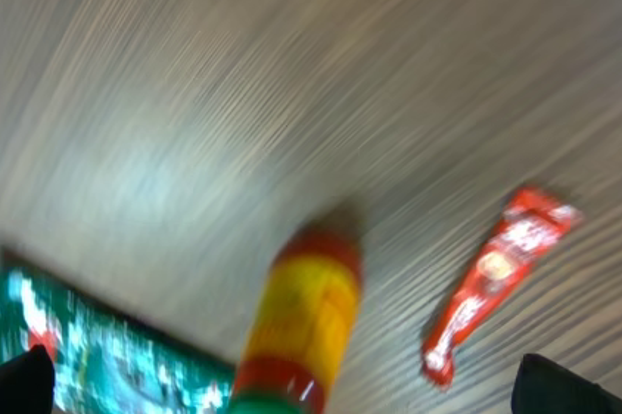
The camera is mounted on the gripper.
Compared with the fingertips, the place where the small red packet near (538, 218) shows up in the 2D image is higher.
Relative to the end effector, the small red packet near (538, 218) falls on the right.
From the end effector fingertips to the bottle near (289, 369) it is 15.1 cm.
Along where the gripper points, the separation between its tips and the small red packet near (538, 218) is 18.0 cm.
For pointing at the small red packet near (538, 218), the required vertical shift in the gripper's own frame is down.
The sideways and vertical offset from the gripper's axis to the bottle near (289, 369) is 0.3 cm to the right and 10.4 cm down.
